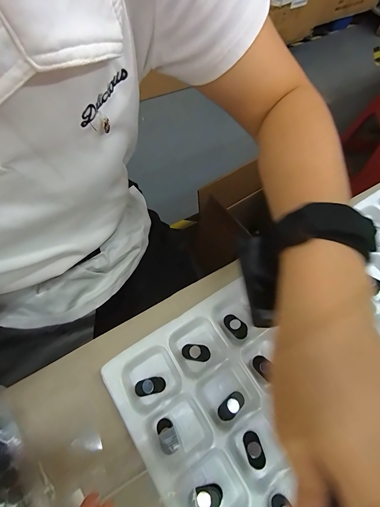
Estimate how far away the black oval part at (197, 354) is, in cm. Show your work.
Opposite edges: (181, 351), (210, 354)
Physical size ~ 2.5 cm
Size in pixels = sqrt((210 - 181)**2 + (354 - 351)**2) = 29 px
Focal length ~ 280 px
Distance = focal length * physical size / size in pixels = 280 * 2.5 / 29 = 24.1 cm
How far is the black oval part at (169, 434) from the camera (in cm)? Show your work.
Opposite edges: (161, 418), (173, 453)
Physical size ~ 2.7 cm
Size in pixels = sqrt((173 - 161)**2 + (453 - 418)**2) = 37 px
Distance = focal length * physical size / size in pixels = 280 * 2.7 / 37 = 20.4 cm
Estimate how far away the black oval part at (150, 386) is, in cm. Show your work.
Opposite edges: (134, 390), (165, 382)
Physical size ~ 2.5 cm
Size in pixels = sqrt((165 - 134)**2 + (390 - 382)**2) = 32 px
Distance = focal length * physical size / size in pixels = 280 * 2.5 / 32 = 21.9 cm
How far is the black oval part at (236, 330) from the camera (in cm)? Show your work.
Opposite edges: (225, 316), (246, 336)
Physical size ~ 2.6 cm
Size in pixels = sqrt((246 - 225)**2 + (336 - 316)**2) = 29 px
Distance = focal length * physical size / size in pixels = 280 * 2.6 / 29 = 25.1 cm
